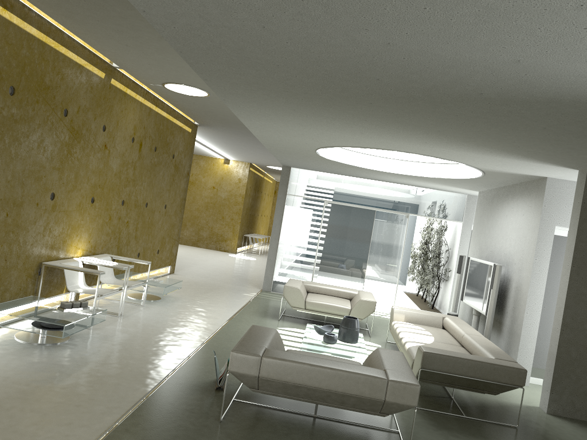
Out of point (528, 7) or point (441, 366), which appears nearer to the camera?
point (528, 7)

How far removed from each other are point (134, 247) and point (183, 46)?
19.3 feet

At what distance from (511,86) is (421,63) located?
2.06ft

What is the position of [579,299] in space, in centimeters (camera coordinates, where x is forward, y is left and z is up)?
(550, -310, -86)

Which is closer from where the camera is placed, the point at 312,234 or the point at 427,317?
the point at 427,317

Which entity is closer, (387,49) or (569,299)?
(387,49)

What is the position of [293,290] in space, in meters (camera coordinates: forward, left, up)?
(8.03, 0.00, -1.11)

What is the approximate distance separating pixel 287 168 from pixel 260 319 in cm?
396

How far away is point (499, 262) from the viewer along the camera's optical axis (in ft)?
25.7

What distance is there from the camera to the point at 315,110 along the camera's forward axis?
4.83 m

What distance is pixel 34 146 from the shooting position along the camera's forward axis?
5.49 meters

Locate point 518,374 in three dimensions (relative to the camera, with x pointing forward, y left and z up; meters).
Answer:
(4.92, -2.18, -1.50)

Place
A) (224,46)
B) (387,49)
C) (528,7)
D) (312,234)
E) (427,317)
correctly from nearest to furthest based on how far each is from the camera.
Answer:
(528,7) < (387,49) < (224,46) < (427,317) < (312,234)

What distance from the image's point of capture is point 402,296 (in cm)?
1325

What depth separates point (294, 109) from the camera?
4.91 metres

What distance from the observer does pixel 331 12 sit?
8.22 feet

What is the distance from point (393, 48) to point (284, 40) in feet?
2.12

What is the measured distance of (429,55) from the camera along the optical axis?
9.41 feet

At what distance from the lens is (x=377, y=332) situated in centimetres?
839

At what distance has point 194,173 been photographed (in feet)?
59.9

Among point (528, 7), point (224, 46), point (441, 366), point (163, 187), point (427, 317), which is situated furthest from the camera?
point (163, 187)

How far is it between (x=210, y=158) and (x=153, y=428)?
15.1 metres

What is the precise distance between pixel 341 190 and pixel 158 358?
6.31m
